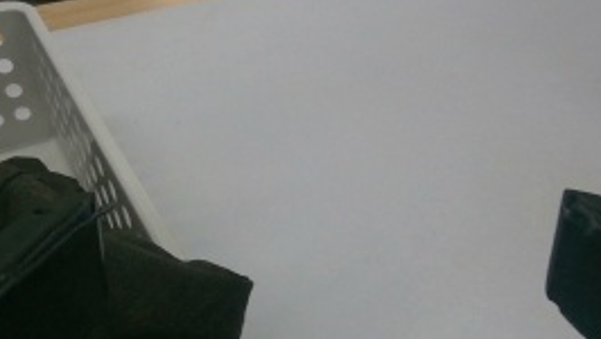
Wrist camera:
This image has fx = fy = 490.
- Estimate how far the spot at pixel column 554, row 319 lies from the spot at pixel column 202, row 290 in the physical scene. Report lengths in cm.
= 19.7
- Distance of the spot at pixel column 554, row 319 from the lens in cm?
= 23.9
- Estimate depth: the spot at pixel column 475, row 138. Report lengths in cm.
= 33.6
- Tell me if the spot at pixel column 202, row 290 is farther away than the spot at pixel column 10, row 30.
= no
- From the camera, how far is the spot at pixel column 206, row 290 in cm?
= 11.4
- Tell me how far it is between the spot at pixel column 475, row 138 and the spot at pixel column 532, row 71. Report lengths in cm.
= 11.6
- What depth does the camera see the spot at pixel column 532, row 71 at in cm?
= 40.7
